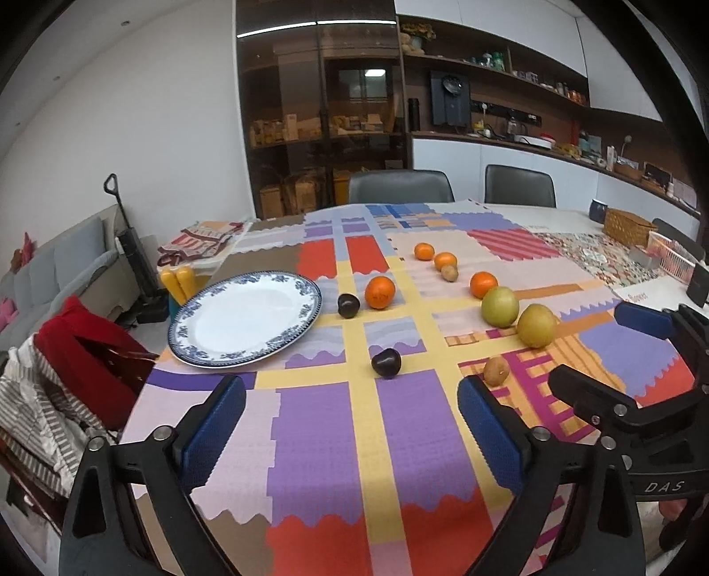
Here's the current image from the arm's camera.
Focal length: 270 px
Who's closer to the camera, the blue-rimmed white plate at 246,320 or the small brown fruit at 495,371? the small brown fruit
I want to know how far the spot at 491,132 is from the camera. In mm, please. 1356 millimetres
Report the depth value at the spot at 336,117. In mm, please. 1293 millimetres
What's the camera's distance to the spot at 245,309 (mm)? 361 millimetres
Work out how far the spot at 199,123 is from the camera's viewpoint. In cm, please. 125.3 centimetres
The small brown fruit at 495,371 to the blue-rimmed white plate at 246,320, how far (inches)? 11.7 inches
